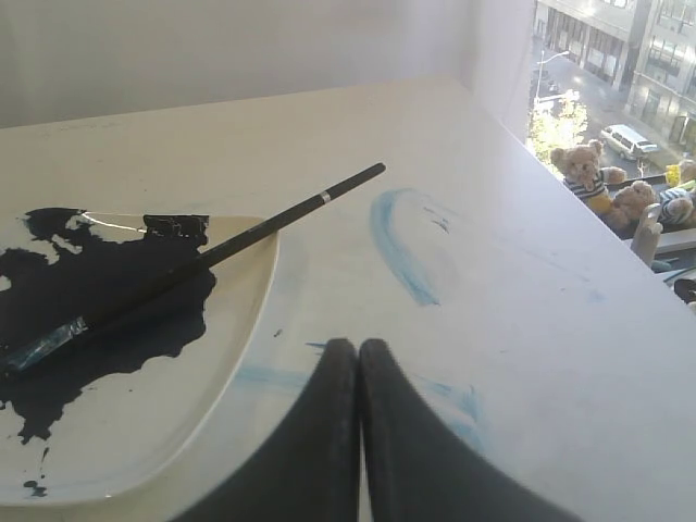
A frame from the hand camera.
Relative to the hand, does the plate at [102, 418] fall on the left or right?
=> Left, I think.
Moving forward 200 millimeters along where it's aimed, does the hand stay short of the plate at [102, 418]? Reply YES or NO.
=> NO
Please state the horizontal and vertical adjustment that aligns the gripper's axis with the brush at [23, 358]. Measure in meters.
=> To center the brush at [23, 358] on the tool axis, the gripper moves 0.201 meters to the left and 0.114 meters down.
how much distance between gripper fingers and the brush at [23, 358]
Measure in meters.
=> Close to 0.300 meters.
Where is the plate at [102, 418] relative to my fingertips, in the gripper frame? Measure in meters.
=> It's 0.136 meters to the left, 0.126 meters down and 0.148 meters forward.
